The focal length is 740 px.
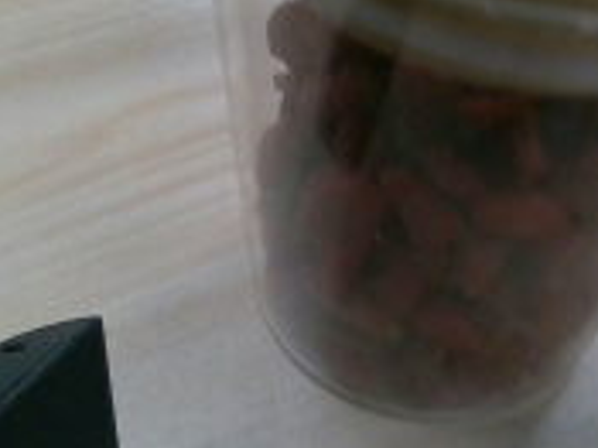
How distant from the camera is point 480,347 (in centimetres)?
12.8

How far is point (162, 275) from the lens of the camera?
0.560 feet

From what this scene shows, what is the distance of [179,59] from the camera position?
0.685ft

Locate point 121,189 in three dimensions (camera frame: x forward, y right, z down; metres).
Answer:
(0.185, -0.041, -0.008)

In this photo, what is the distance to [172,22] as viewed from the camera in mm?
217

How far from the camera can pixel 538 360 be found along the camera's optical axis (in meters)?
0.135

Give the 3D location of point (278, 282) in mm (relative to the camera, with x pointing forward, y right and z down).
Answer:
(140, -3, 11)

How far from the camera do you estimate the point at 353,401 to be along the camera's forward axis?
15.1 cm

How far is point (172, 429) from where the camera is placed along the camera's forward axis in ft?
0.493

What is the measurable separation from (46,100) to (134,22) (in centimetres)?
3.5

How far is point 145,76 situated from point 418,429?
117 mm

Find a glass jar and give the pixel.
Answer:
[469,227]

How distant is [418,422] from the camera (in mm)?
149

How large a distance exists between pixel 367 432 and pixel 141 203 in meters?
0.077

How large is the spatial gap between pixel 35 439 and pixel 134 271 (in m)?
0.093
